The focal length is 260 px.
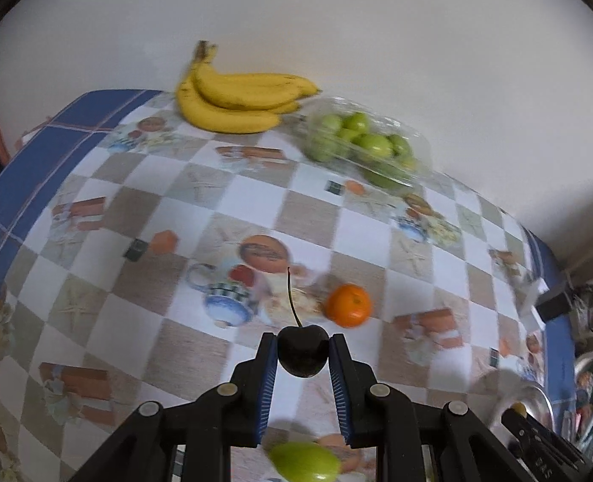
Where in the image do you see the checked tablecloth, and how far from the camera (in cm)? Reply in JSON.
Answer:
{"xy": [194, 194], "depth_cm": 28.1}

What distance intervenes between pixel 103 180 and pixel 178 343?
240 mm

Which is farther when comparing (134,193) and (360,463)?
(134,193)

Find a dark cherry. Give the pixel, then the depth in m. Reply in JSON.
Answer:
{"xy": [302, 352], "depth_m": 0.116}

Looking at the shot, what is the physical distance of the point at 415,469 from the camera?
3.6cm

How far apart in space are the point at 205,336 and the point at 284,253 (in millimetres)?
113

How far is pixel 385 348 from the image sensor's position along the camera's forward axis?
0.753ft

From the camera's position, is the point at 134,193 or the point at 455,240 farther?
the point at 455,240

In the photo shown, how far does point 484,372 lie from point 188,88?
1.850 ft

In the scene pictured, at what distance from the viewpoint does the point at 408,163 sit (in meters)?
0.340

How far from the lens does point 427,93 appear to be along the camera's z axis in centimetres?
33.7

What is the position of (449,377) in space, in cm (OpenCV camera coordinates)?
(17.1, 14.6, 22.2)

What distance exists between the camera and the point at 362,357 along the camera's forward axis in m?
0.220

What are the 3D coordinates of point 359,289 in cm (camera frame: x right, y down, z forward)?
(5.6, 4.2, 22.4)

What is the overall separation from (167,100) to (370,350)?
50.9 cm

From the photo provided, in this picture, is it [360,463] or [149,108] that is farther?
[149,108]

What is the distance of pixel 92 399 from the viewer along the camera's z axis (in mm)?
143

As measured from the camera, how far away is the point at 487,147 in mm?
359

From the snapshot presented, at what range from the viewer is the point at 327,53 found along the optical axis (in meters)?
0.333
